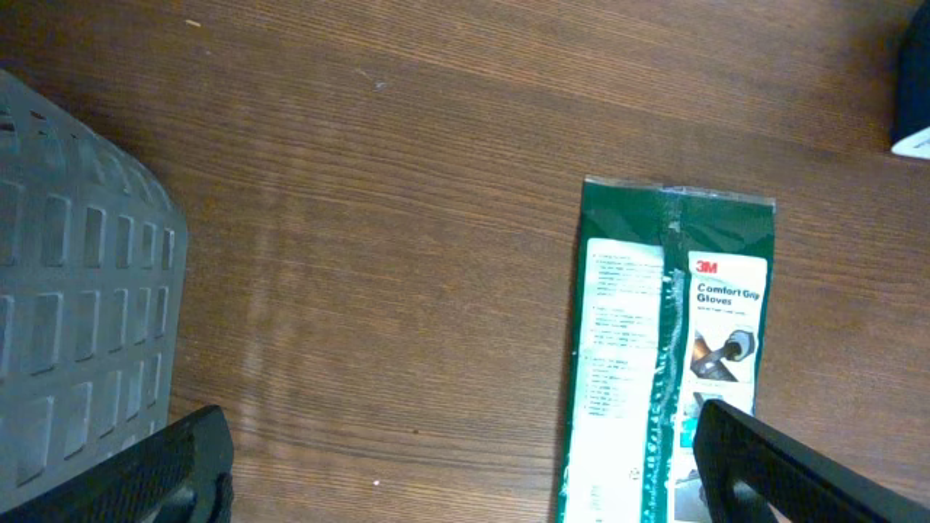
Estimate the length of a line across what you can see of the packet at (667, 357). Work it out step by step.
Actual span ≈ 12.8 cm
Edges: (573, 350), (758, 364)
Span in the image = √((758 - 573)² + (364 - 350)²) = 186 px
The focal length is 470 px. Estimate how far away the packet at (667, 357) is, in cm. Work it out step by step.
Depth = focal length · actual span / span in the image = 470 · 12.8 / 186 = 32.3 cm
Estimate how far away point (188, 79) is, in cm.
31.1
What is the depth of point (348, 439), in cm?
31.0
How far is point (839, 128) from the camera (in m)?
0.352
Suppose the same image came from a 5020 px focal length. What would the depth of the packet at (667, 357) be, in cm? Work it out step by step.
Depth = focal length · actual span / span in the image = 5020 · 12.8 / 186 = 345.5 cm
